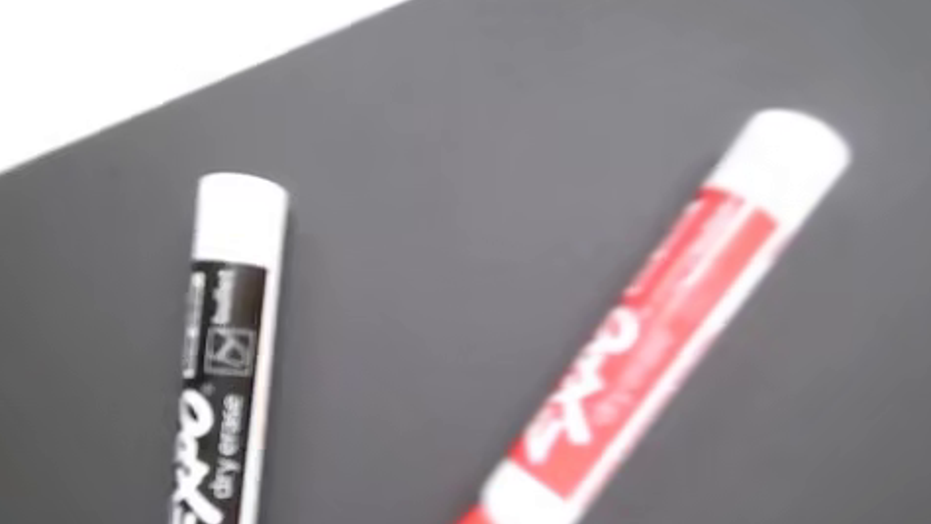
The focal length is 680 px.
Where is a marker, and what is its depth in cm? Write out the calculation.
Position in the image: (786, 157)
Endpoints: (578, 354), (657, 413)
Size in the image = √((657 - 578)² + (413 - 354)²) = 99 px
Actual size ≈ 1.7 cm
Distance from the camera = focal length · actual size / size in the image = 680 · 1.7 / 99 = 11.7 cm
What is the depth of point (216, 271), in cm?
13.6
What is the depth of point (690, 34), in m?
0.148
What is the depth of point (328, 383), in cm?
15.7
